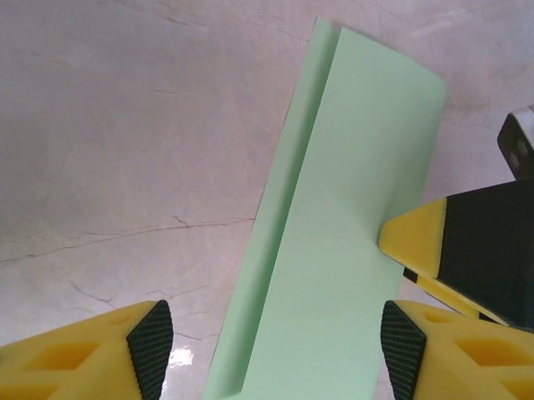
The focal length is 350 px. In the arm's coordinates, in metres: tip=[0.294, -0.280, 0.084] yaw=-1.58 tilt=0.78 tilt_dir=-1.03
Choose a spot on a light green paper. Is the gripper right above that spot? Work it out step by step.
Light green paper: at (316, 350)
Spot straight below the gripper: (172, 265)
Gap right in the image ≈ 0.084 m
Gap up in the image ≈ -0.066 m
Image right, in the arm's axes = (cos(yaw), sin(yaw)) = (cos(-1.58), sin(-1.58)) = (-0.009, -1.000)
Image up, in the arm's axes = (-sin(yaw), cos(yaw)) = (1.000, -0.009)
Move = gap right · image right + gap up · image up = 0.084 · (-0.009, -1.000) + (-0.066) · (1.000, -0.009) = (-0.067, -0.083) m
Goal = tip + move = (0.294, -0.280) + (-0.067, -0.083) = (0.227, -0.363) m
Length of the move = √((-0.067)² + (-0.083)²) = 0.107 m
Lined up (within 0.02 m)? 0.107 ≥ 0.02, so no
